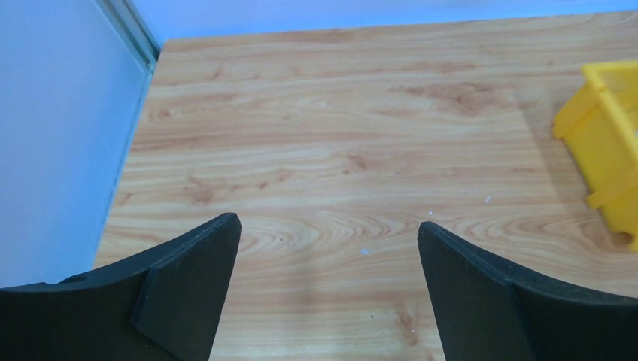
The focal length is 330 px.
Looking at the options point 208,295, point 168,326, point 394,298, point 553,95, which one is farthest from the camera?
point 553,95

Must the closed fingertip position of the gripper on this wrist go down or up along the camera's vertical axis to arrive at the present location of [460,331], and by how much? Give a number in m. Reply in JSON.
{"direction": "down", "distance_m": 0.028}

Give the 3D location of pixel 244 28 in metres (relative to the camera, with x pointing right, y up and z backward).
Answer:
(-0.123, 0.239, -0.495)

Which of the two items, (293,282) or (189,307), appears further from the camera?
(293,282)

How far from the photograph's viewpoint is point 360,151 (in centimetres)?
38.5

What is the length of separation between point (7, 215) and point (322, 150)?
30.8 cm

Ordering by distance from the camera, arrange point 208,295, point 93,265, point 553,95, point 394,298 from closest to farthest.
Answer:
point 208,295, point 394,298, point 93,265, point 553,95

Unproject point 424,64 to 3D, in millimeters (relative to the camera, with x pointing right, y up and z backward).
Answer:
(137, 164, -444)

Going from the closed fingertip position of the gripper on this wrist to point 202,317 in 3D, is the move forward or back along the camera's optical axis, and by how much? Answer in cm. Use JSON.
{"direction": "back", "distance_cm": 3.6}

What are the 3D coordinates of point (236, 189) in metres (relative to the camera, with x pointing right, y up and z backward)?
(-0.101, -0.006, -0.371)

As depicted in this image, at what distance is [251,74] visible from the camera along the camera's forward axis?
1.493 feet

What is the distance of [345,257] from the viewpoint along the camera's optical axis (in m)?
0.327

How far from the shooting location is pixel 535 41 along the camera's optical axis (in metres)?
0.452

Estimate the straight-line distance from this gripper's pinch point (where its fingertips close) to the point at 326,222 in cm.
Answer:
19.7

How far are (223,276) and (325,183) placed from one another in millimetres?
239

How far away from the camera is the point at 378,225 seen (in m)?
0.340

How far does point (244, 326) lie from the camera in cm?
30.2

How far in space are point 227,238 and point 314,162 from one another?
9.66 inches

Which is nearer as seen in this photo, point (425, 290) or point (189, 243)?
point (189, 243)

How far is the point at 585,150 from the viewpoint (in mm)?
338

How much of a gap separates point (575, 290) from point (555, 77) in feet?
1.498

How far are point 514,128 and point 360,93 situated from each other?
0.192m

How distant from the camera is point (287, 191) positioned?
1.200 ft

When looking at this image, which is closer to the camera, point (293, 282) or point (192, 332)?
point (192, 332)

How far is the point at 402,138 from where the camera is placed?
0.390 m

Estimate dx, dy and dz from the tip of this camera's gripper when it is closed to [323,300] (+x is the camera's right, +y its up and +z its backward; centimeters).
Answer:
(0.0, -9.2, -16.0)
